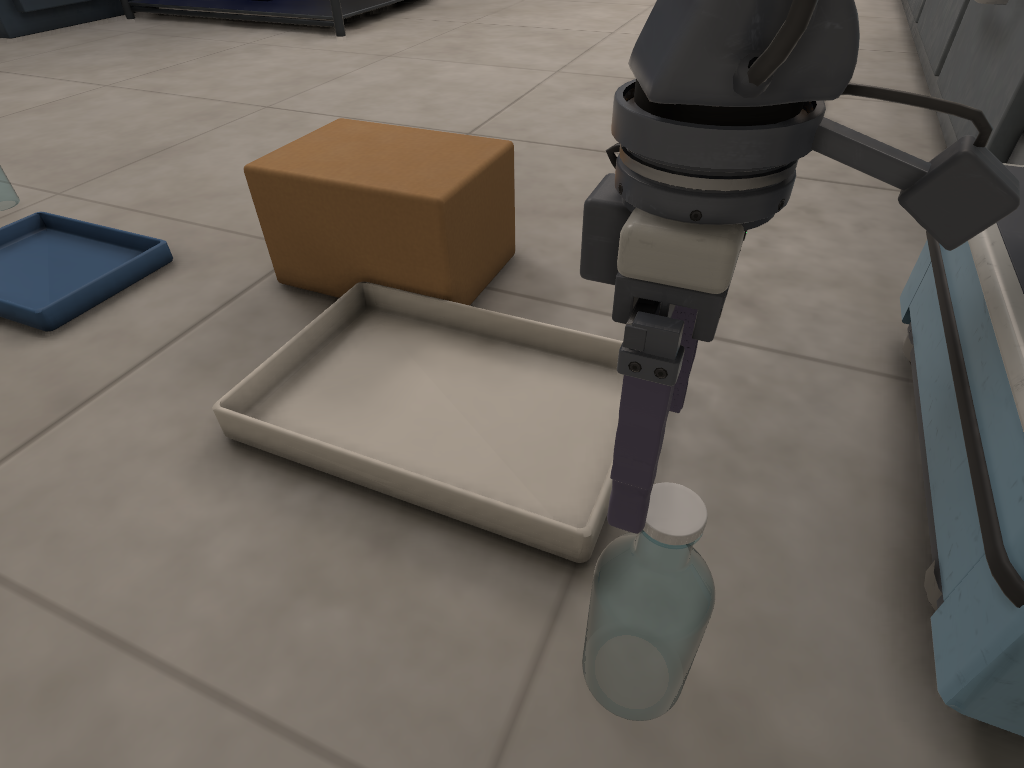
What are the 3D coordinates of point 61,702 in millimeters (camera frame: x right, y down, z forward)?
(-338, 239, 451)

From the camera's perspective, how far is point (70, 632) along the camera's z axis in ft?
1.618

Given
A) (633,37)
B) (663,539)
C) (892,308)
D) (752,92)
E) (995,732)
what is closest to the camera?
(752,92)

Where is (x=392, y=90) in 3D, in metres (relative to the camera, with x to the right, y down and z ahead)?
(-0.336, -0.826, 1.694)

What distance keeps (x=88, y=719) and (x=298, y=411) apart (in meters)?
0.328

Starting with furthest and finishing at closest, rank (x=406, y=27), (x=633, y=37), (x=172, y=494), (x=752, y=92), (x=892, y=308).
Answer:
(x=406, y=27) > (x=633, y=37) > (x=892, y=308) > (x=172, y=494) > (x=752, y=92)

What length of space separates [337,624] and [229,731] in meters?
0.101

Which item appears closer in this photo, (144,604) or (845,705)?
(845,705)

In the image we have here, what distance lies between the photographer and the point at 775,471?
0.612 m

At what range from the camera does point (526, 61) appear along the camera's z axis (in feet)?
6.312

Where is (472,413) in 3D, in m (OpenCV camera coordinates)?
(-0.044, 0.033, 0.672)

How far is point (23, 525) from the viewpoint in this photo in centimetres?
57.5

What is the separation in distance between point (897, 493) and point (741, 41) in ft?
1.833

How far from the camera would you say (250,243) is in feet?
3.303

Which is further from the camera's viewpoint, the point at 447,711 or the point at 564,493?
the point at 564,493

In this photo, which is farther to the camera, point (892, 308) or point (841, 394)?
point (892, 308)

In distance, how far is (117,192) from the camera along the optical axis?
1178 millimetres

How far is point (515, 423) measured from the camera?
2.163ft

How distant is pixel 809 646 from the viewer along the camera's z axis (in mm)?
475

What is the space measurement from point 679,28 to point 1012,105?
3.365 feet

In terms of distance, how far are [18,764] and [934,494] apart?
720 millimetres

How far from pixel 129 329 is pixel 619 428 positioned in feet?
2.667

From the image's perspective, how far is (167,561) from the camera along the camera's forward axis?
543mm
